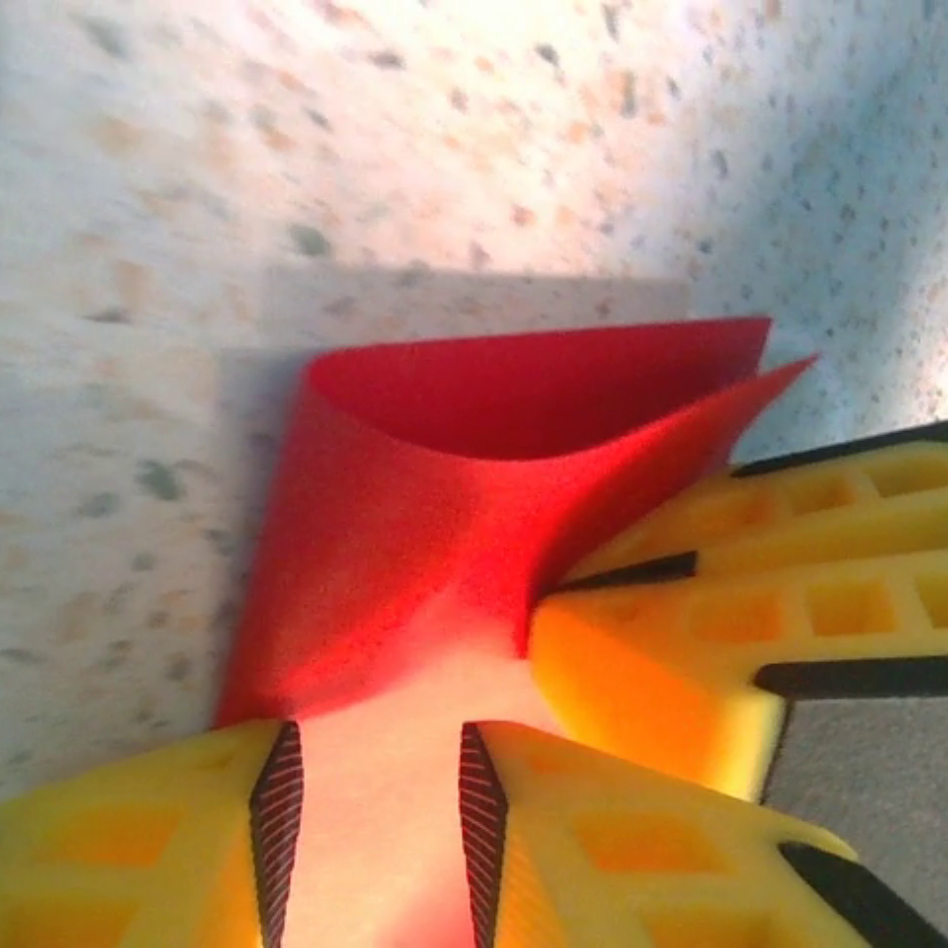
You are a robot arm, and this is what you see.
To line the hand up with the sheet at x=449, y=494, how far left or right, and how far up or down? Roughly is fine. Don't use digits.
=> Right one centimetre / up three centimetres
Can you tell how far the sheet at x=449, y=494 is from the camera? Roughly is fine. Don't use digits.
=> Nine centimetres
